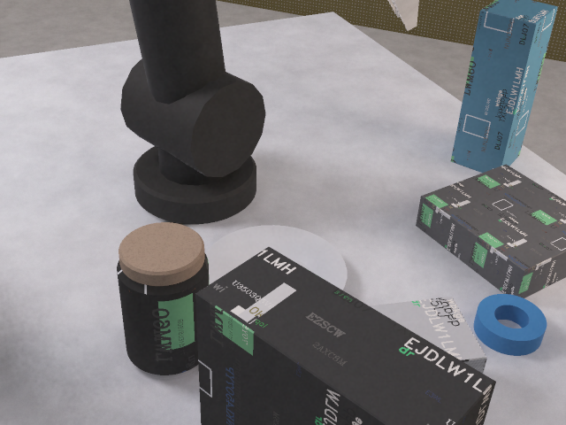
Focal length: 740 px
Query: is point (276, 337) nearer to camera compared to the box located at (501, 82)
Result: yes
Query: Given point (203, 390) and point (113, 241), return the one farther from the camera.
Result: point (113, 241)
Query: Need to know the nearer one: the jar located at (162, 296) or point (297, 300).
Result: point (297, 300)
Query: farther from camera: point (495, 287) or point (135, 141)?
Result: point (135, 141)
